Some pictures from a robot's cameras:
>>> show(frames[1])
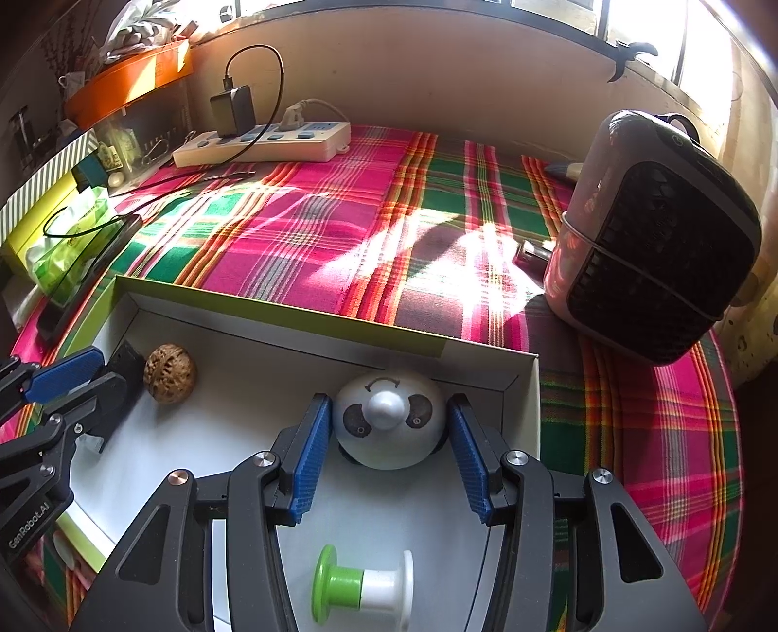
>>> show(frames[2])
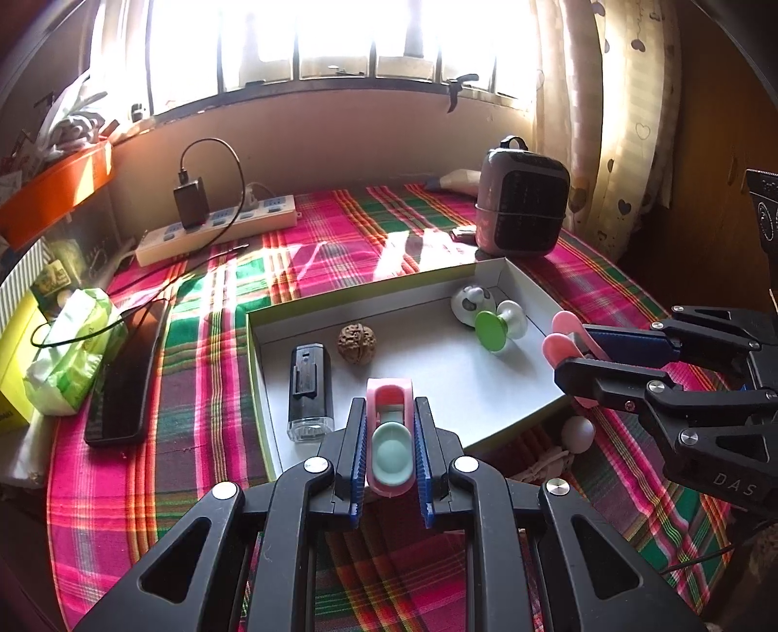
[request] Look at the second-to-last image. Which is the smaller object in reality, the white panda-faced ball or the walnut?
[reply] the walnut
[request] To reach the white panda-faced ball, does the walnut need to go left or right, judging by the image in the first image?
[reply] right
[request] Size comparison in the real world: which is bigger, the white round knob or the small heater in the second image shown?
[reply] the small heater
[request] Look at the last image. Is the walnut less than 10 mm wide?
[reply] no
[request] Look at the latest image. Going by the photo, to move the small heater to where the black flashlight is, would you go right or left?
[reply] left
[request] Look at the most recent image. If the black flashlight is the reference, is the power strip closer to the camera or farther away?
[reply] farther
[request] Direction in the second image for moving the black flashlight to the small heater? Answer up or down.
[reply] up
